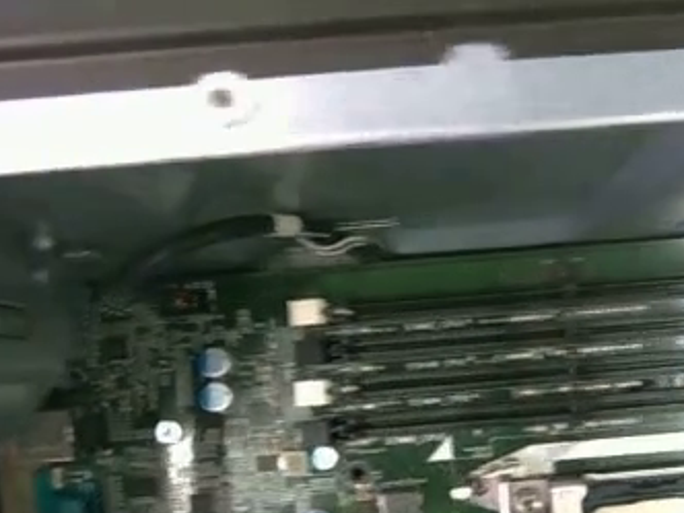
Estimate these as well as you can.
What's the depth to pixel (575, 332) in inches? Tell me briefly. About 8.6 in.
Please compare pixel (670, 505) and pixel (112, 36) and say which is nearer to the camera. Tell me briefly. That's pixel (112, 36).
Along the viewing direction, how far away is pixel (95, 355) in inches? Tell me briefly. I'd estimate 9.0 in.
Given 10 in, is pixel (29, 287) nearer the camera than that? Yes
